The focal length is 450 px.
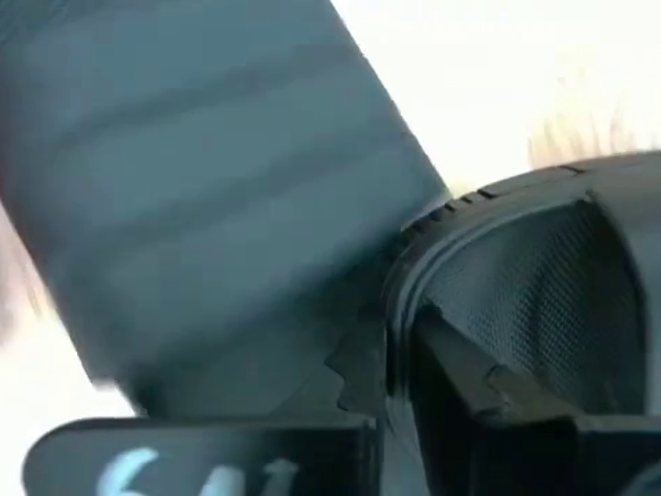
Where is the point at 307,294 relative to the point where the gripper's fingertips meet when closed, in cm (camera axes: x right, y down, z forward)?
(-2.4, -0.6, 2.4)

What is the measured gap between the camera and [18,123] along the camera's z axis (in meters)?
0.129

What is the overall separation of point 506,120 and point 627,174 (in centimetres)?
5.5

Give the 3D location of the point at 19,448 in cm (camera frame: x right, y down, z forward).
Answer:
(-12.2, 7.9, 18.2)

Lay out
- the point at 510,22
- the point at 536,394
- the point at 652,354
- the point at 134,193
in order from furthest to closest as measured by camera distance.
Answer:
the point at 510,22
the point at 134,193
the point at 652,354
the point at 536,394

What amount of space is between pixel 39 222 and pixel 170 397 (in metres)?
0.061

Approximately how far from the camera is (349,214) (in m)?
0.137

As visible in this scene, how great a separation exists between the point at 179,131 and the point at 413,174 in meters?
0.073

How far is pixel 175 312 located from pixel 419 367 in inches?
2.94

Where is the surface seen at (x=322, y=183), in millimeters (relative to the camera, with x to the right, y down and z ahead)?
(-2, -20, 137)

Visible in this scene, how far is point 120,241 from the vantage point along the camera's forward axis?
0.127m

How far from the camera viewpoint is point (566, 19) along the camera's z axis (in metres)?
0.153

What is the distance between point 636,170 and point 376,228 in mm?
74

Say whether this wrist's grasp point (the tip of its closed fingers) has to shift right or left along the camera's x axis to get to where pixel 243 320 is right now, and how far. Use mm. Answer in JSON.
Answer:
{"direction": "left", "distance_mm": 42}

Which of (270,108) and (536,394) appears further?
(270,108)

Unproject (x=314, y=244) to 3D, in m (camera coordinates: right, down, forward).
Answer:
(-0.004, -0.001, 0.133)

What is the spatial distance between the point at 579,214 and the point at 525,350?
0.130 ft

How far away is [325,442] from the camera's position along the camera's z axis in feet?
0.112

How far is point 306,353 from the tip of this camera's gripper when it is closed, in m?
0.036

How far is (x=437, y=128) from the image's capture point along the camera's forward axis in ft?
0.525

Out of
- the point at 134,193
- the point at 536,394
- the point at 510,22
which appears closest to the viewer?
the point at 536,394

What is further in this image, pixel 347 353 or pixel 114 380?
pixel 114 380

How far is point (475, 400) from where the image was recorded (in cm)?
6.1

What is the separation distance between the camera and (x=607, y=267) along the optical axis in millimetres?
110

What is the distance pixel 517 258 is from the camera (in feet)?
0.376

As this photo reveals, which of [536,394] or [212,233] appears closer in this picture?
[536,394]

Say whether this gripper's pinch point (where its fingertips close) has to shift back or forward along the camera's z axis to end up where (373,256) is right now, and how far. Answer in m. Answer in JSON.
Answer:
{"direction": "forward", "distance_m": 0.028}
